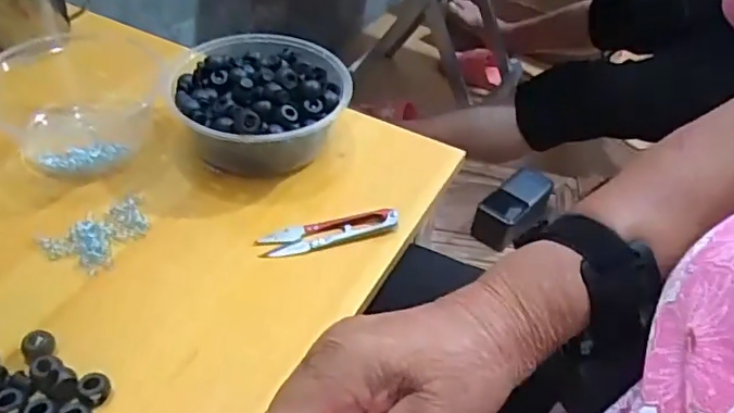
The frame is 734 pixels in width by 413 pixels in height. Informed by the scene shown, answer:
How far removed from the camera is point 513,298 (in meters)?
0.28

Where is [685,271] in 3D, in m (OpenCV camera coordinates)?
(0.116, 0.024, 0.228)

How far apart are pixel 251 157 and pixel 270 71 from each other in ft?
0.23

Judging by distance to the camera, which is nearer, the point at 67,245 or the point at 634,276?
the point at 634,276

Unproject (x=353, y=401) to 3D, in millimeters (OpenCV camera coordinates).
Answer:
(-5, 79, 254)

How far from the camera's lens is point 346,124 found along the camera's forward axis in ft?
1.76

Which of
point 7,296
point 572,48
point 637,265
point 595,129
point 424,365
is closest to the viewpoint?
point 424,365

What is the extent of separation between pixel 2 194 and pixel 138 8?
0.63 m

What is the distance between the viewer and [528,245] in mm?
314

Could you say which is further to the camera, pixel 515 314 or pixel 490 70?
pixel 490 70

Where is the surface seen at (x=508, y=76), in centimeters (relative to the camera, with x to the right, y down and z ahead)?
(32.9, -30.1, 145.4)

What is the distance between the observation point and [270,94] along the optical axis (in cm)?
47.3

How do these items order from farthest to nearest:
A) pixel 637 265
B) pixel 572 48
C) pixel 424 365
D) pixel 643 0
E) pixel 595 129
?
pixel 572 48, pixel 643 0, pixel 595 129, pixel 637 265, pixel 424 365

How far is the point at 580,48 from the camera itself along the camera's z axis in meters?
1.48

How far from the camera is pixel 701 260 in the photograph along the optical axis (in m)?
0.22

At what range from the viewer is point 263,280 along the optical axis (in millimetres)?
425

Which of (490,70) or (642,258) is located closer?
(642,258)

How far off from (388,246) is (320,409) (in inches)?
7.92

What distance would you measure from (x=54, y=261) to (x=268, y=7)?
83.6 centimetres

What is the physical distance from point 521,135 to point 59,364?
0.87 meters

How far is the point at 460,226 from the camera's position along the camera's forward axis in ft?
2.82

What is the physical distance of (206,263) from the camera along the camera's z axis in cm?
43.5

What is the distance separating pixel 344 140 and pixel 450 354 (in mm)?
288
